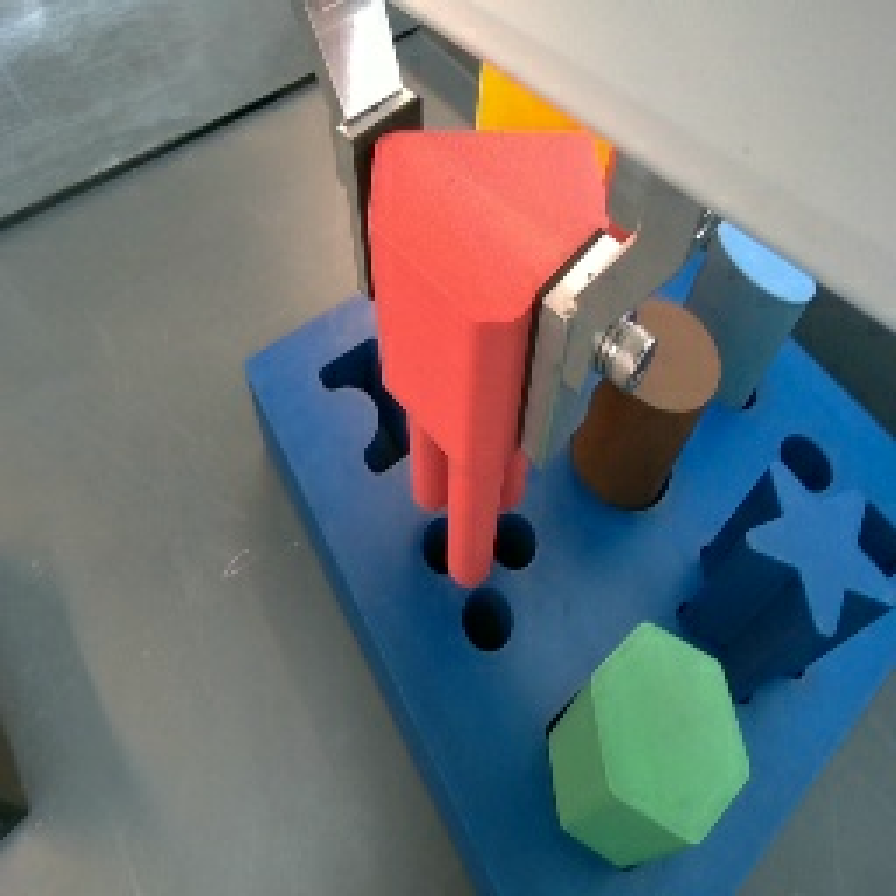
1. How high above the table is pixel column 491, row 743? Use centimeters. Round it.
around 5 centimetres
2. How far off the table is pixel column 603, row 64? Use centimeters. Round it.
around 20 centimetres
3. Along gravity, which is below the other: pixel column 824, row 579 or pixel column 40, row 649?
pixel column 40, row 649
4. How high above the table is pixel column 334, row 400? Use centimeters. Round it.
around 5 centimetres
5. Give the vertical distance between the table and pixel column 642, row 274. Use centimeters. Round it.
around 17 centimetres
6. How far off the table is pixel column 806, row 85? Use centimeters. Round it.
around 21 centimetres
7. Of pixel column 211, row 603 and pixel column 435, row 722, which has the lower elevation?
pixel column 211, row 603
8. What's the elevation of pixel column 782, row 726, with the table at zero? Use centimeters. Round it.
around 5 centimetres
